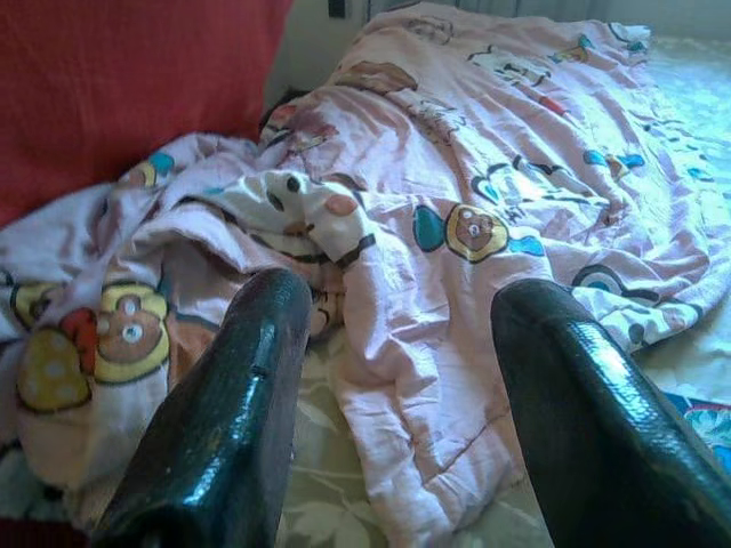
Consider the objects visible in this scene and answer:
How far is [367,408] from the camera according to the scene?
38.2cm

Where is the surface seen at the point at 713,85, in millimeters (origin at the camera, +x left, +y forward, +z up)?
(-809, 1056, 438)

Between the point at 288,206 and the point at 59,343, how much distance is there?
22.4cm

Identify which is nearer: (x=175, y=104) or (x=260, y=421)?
(x=260, y=421)

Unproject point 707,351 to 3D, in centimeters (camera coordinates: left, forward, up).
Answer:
(-36.7, 48.7, -8.4)

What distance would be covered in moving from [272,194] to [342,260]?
9.6 cm

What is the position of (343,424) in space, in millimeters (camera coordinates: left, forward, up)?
(20, 399, -131)

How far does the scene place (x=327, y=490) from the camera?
14.78 inches

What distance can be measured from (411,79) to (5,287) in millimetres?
782

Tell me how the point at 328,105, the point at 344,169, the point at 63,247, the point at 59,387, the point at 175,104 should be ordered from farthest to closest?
1. the point at 328,105
2. the point at 344,169
3. the point at 175,104
4. the point at 63,247
5. the point at 59,387

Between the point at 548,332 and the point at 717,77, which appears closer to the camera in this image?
the point at 548,332

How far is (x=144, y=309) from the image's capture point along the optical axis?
34.2 centimetres

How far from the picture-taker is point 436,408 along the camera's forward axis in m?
0.39

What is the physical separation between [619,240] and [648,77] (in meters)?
0.70

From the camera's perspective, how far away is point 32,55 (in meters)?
0.36

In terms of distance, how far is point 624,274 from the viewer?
523 mm

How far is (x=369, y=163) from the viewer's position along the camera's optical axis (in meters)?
0.67

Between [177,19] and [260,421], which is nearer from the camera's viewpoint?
[260,421]

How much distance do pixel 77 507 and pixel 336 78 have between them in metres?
0.89

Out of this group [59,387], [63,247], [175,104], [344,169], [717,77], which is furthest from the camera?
[717,77]

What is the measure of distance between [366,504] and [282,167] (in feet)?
1.56

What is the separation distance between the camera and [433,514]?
0.34 metres

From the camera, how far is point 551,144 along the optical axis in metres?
0.77
